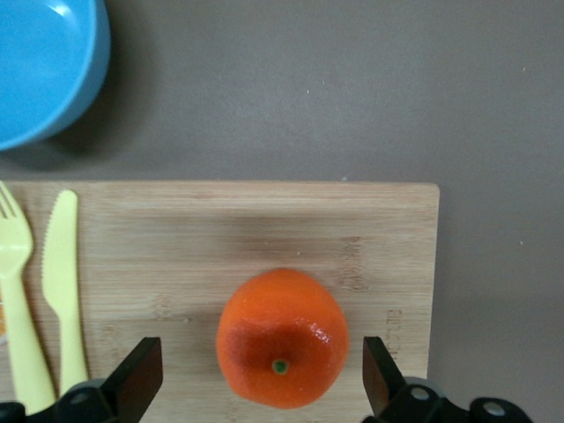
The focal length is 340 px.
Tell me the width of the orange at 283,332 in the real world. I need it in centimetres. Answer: 7.1 cm
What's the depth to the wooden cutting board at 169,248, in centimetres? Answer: 21.5 cm
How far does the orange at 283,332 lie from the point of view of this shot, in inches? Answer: 6.6 in
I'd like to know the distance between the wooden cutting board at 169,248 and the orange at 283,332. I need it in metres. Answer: 0.093 m
